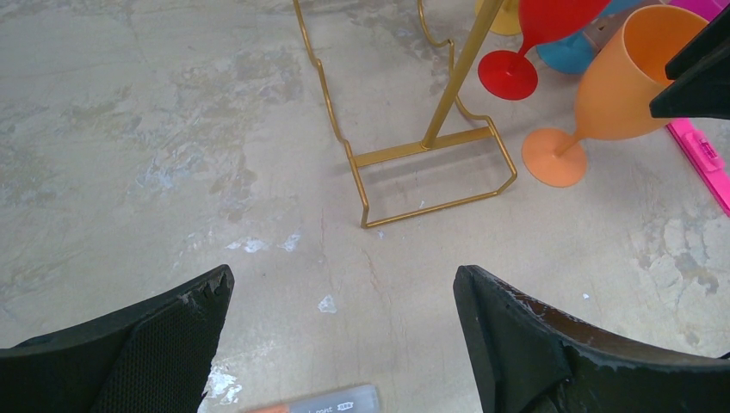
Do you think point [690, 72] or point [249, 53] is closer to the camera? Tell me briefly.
That's point [690, 72].
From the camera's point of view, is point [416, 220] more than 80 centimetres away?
No
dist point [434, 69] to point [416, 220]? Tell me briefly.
roughly 19.6 centimetres
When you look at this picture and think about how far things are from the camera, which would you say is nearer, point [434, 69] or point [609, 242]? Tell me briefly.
It looks like point [609, 242] is nearer.
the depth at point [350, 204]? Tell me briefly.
Somewhere near 37.7 centimetres.
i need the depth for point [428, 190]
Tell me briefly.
It's roughly 38.9 centimetres from the lens.
